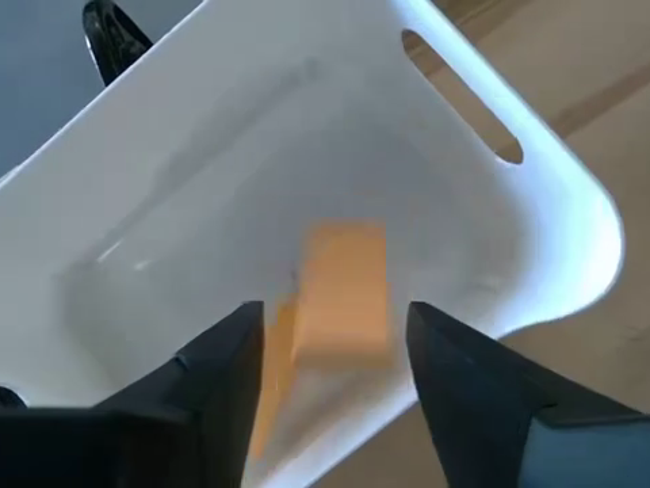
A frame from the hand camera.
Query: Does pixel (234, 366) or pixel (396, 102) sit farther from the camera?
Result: pixel (396, 102)
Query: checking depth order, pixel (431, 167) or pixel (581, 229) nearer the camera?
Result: pixel (581, 229)
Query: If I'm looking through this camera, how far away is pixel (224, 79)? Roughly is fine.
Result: 179mm
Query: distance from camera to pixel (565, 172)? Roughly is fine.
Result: 128mm
